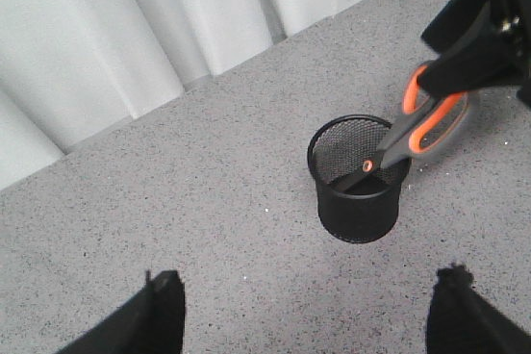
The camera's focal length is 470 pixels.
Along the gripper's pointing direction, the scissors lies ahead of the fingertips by 27 centimeters.
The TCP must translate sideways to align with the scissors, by 9 centimeters to the right.
